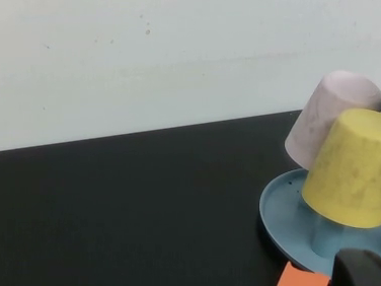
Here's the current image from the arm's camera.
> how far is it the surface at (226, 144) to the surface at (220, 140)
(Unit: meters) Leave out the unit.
0.010
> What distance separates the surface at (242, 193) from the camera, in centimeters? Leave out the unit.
66.8
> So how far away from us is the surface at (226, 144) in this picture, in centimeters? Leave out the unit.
75.1
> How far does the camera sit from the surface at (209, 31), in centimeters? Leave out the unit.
73.0
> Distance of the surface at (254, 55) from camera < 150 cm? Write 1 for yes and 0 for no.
1
